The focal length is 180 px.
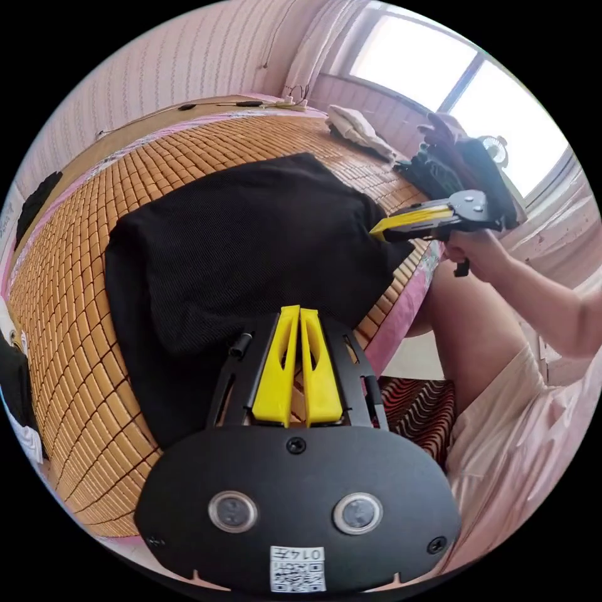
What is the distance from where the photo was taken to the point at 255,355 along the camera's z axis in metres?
0.082

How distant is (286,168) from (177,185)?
206mm

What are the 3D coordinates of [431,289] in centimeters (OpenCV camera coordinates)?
(28.4, -3.9, 33.1)

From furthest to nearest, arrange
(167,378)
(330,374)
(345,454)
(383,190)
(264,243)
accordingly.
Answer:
(383,190) > (264,243) > (167,378) > (330,374) > (345,454)

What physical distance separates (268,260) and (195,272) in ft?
0.262

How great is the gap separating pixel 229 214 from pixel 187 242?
0.065 m

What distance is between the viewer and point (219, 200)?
200 mm

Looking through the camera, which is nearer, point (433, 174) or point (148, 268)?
point (148, 268)

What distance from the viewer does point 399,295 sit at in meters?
0.239

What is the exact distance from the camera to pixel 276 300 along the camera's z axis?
0.176m

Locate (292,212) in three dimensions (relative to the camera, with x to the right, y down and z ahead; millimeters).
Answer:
(-15, -128, 220)

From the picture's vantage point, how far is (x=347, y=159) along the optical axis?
15.73 inches

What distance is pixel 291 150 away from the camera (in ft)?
1.145

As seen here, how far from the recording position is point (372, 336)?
20.3 cm

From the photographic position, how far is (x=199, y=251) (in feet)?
0.554

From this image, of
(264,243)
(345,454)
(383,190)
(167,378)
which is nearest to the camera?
(345,454)

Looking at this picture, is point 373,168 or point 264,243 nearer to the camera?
point 264,243

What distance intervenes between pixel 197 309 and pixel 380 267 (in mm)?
228

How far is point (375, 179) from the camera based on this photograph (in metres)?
0.386

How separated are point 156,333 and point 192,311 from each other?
0.040m

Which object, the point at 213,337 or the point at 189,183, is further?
the point at 189,183

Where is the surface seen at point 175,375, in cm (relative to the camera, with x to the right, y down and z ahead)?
(-11.8, 6.4, 13.0)

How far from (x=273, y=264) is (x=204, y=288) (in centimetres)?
7.7
